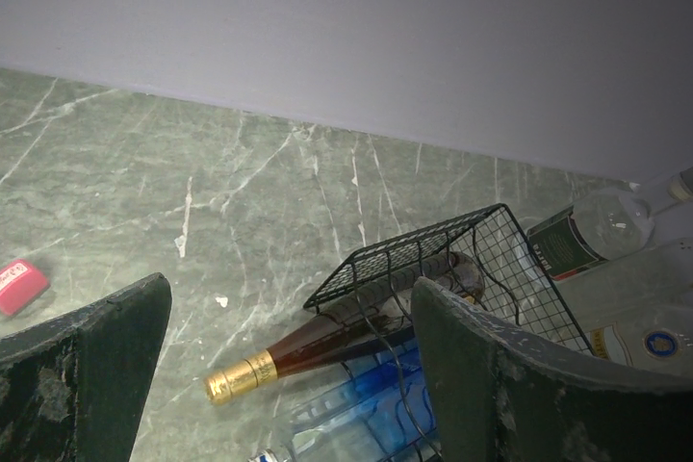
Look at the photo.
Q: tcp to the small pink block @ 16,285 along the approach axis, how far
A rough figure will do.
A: 10cm
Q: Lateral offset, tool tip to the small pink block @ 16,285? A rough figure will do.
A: Left by 24cm
